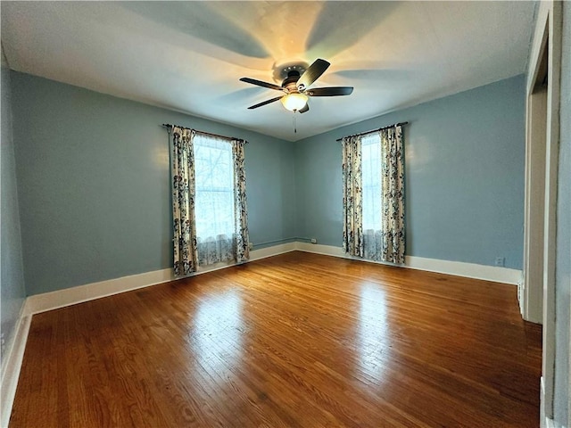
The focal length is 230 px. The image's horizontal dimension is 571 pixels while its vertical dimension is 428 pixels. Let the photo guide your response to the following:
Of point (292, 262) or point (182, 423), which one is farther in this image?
point (292, 262)

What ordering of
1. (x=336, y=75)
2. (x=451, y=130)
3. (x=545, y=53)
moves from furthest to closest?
(x=451, y=130) → (x=336, y=75) → (x=545, y=53)

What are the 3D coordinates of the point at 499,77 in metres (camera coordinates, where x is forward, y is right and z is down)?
(2.90, 2.68, -1.72)

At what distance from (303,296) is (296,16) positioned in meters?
2.76

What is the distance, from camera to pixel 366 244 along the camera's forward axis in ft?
14.4

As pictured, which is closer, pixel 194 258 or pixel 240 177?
pixel 194 258

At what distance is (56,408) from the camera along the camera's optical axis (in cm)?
131

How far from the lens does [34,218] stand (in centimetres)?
258

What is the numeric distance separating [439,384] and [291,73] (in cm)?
297

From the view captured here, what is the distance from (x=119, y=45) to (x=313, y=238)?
4469mm

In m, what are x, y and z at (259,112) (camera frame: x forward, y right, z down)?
(3.82, -0.44, -1.67)

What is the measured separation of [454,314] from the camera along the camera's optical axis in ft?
7.35

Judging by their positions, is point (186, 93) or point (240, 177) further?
point (240, 177)

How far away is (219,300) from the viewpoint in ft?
9.18

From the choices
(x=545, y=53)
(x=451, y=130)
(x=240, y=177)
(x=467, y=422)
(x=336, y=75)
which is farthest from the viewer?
(x=240, y=177)

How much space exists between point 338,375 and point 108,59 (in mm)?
3457

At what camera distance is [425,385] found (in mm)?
1384

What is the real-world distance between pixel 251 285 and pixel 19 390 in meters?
2.17

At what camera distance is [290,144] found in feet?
18.5

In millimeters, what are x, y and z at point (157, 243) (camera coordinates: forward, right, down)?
(3496, -1936, 452)

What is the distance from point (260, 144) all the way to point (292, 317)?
12.3 feet

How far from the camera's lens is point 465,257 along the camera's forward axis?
3.34 m

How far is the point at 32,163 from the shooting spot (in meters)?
2.58
